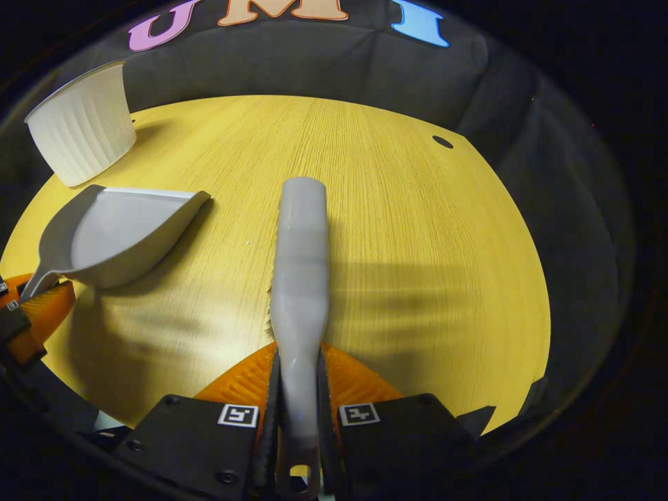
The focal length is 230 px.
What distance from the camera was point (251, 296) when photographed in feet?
0.526

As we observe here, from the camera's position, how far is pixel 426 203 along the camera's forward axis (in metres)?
0.262

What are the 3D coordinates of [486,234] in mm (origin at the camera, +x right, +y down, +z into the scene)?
(210, -31, 263)

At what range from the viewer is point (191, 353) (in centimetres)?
12.7

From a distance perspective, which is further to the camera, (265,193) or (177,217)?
(265,193)

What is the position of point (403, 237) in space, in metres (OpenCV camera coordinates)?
(0.069, -0.016, 0.221)

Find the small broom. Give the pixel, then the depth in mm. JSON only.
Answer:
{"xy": [301, 264], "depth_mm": 124}

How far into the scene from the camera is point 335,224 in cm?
21.3

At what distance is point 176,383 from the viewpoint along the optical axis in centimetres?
11.0

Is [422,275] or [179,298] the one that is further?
[422,275]

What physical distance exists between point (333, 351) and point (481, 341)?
0.168 m

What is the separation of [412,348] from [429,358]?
0.021m

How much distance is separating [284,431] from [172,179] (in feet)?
0.970

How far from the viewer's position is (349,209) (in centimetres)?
22.7

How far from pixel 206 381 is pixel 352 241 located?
0.582 feet

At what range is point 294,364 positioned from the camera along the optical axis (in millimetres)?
97

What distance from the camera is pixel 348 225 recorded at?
216mm
